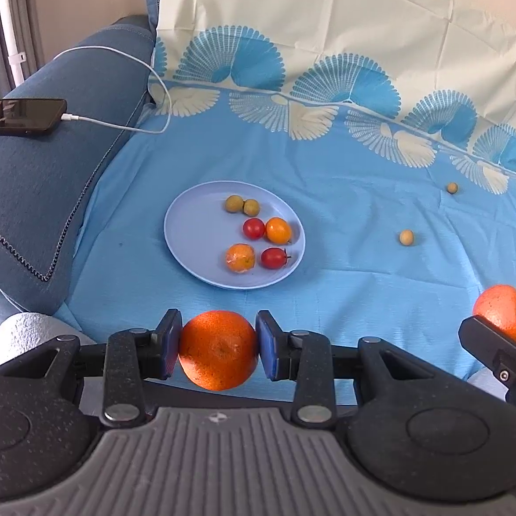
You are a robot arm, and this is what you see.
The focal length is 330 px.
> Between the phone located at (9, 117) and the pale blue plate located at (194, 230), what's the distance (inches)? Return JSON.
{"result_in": 12.0}
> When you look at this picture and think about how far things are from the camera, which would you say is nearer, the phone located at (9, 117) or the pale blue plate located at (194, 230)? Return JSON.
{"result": "phone"}
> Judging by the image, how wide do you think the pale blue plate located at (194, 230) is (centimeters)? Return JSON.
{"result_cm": 20.0}
